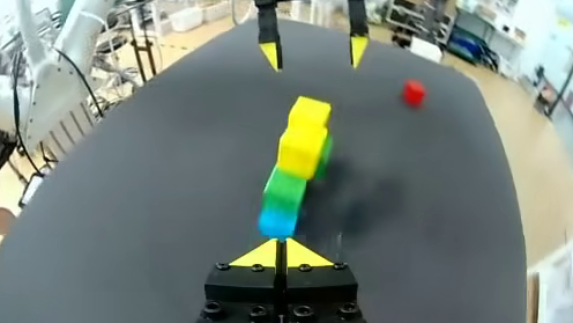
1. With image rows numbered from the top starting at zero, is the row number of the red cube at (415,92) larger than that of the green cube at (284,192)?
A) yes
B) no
B) no
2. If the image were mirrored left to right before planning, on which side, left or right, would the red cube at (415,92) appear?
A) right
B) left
B) left
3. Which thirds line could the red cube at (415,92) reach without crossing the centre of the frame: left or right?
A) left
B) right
B) right
